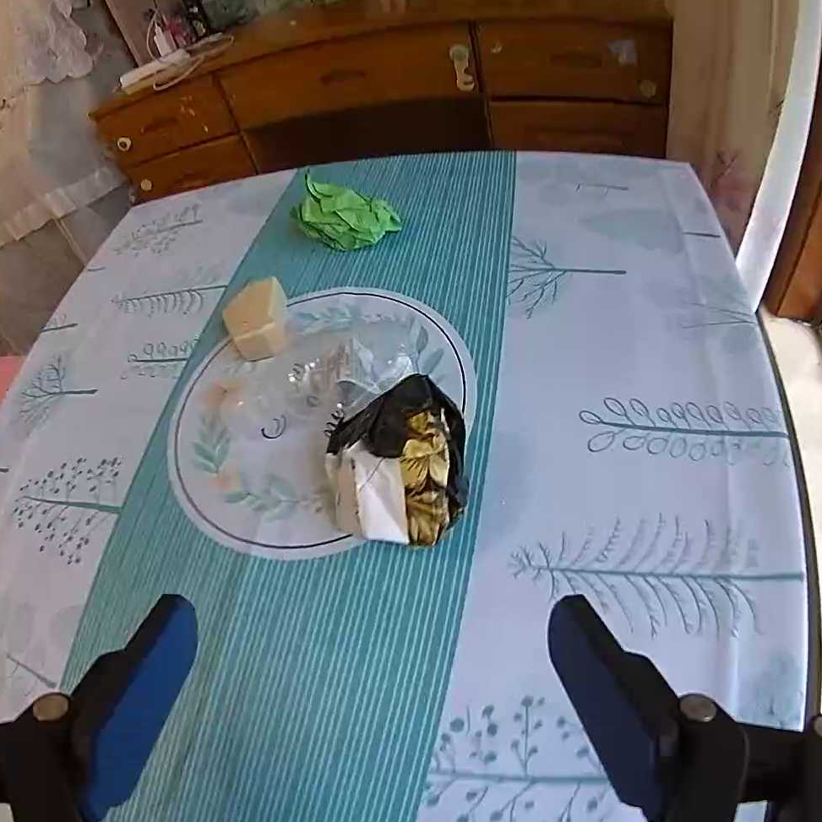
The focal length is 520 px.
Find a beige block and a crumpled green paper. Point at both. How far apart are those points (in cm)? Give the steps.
Beige block: pixel (258, 317), depth: about 33.8 cm
Crumpled green paper: pixel (344, 213), depth: about 35.8 cm
Difference in the image plane: about 10.5 cm
Depth difference = 35.8 - 33.8 = 2.0 cm
Straight-line distance = sqrt(difference in the image plane^2 + depth difference^2) = sqrt(10.5^2 + 2.0^2) = 10.7 cm
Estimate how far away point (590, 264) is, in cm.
32.7
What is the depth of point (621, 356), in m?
0.28
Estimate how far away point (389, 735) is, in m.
0.21
